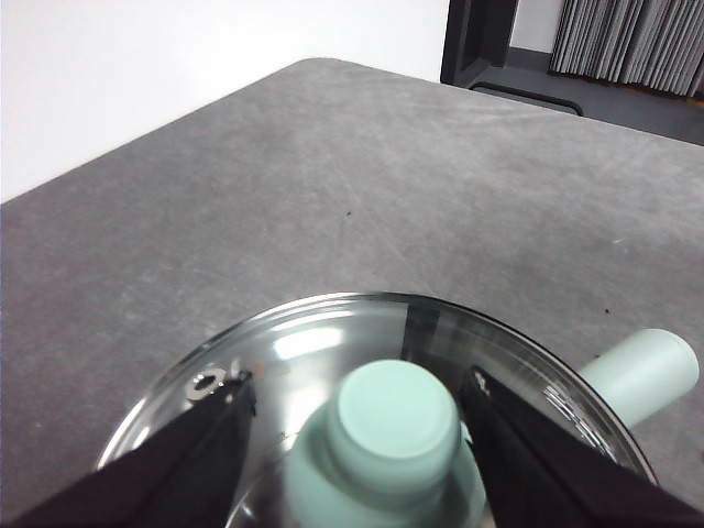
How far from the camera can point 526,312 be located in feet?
1.305

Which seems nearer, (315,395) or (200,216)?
(315,395)

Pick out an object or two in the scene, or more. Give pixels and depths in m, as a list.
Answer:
- lid knob [396, 413]: 0.110 m

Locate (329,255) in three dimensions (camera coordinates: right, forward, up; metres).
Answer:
(-0.027, 0.440, 0.008)

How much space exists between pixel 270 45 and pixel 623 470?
75.4 centimetres

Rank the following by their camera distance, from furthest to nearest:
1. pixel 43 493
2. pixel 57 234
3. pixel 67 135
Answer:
pixel 67 135 → pixel 57 234 → pixel 43 493

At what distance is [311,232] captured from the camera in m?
0.463

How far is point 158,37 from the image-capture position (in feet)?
1.846

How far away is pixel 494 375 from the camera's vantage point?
0.607 ft

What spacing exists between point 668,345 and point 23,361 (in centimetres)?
38.3

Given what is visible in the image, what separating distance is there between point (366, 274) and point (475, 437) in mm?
316

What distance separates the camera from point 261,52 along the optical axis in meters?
0.712

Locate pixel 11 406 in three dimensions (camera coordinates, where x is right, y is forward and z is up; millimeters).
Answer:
(-219, 315, -90)

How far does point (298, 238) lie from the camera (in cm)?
45.7

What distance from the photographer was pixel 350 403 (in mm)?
111

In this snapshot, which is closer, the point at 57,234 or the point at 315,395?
the point at 315,395

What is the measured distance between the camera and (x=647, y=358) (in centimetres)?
21.2

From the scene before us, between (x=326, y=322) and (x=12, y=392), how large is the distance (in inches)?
9.85
